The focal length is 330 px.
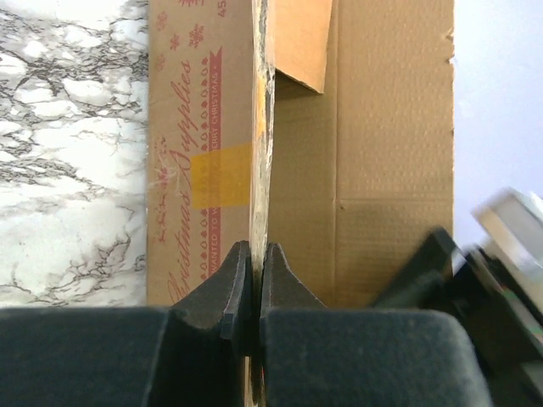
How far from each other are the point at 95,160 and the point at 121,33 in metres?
0.130

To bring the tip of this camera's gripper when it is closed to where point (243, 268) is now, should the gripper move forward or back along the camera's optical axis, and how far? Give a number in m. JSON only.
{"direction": "back", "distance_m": 0.042}

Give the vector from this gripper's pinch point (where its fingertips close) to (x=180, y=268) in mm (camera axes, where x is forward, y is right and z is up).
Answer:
(139, -75, -34)

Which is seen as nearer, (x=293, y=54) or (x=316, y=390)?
(x=316, y=390)

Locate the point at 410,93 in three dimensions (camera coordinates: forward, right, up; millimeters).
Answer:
(284, 117, 98)

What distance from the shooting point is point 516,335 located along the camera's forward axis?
0.188 metres

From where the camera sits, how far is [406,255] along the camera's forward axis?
0.291 m

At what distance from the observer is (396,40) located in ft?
0.947

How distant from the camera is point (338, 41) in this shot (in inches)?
12.53

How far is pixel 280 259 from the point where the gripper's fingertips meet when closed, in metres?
0.034

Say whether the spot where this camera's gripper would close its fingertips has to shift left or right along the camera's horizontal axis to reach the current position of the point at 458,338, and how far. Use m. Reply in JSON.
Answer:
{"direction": "right", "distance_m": 0.025}

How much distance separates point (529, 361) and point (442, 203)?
0.415 feet

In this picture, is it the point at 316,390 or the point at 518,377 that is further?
the point at 518,377

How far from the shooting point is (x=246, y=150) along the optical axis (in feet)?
0.720

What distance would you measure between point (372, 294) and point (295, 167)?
148 millimetres

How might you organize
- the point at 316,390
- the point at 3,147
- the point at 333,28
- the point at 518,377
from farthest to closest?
the point at 333,28 → the point at 3,147 → the point at 518,377 → the point at 316,390

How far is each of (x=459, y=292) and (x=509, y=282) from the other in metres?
0.035

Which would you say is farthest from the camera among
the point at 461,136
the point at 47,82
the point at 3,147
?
the point at 461,136

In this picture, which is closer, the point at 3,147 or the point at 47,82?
the point at 3,147

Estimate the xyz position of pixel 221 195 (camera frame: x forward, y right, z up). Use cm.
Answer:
(24.2, -3.8, 0.9)

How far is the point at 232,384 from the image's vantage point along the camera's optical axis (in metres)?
0.067

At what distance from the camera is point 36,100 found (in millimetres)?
277

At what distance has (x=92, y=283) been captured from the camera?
0.304 metres

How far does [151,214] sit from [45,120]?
0.119 m

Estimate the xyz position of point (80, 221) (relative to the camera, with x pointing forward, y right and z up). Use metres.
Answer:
(0.298, -0.175, -0.013)

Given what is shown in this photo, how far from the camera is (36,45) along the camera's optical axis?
277 mm

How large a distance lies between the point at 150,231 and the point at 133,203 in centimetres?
3.5
